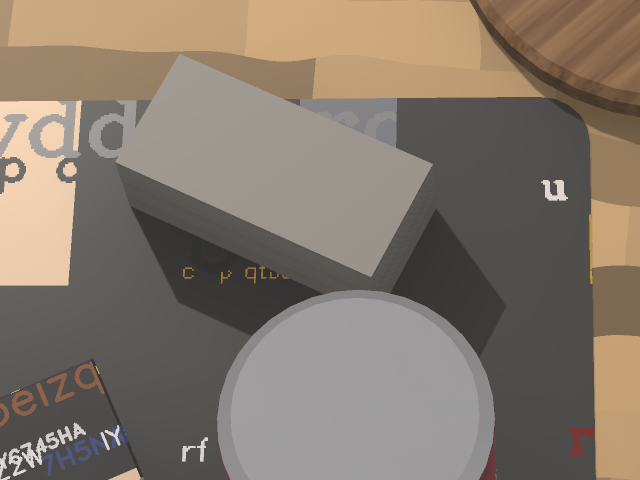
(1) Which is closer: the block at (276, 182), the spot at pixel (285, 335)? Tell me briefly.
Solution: Going with the spot at pixel (285, 335).
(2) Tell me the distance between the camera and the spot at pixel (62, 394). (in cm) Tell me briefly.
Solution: Estimated at 72.3 cm.
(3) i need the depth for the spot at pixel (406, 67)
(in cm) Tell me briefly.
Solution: Depth: 83.2 cm.
